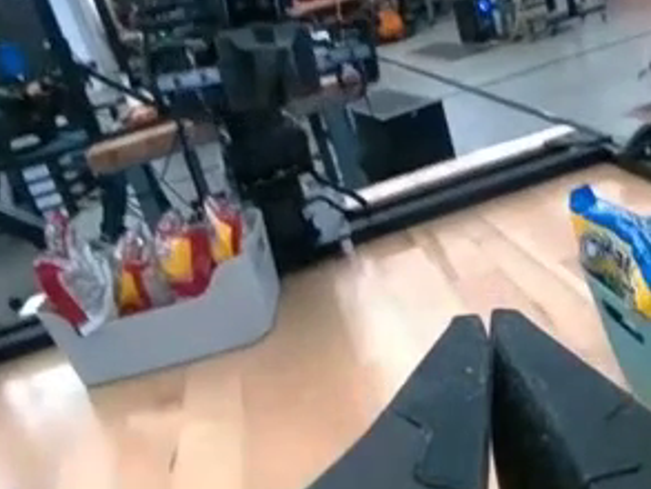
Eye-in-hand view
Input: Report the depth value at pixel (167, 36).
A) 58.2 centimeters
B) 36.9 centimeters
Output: A
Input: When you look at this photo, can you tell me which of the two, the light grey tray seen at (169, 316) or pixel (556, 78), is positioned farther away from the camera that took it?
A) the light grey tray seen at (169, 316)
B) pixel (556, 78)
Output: B
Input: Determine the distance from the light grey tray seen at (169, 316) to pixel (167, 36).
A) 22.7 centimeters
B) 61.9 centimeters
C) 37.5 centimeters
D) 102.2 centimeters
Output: A
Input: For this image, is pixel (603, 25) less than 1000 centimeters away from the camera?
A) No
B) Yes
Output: B
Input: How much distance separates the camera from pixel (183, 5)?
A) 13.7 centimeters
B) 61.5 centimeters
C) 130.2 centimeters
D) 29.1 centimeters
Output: B
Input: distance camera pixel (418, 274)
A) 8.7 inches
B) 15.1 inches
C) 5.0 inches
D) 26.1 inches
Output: D
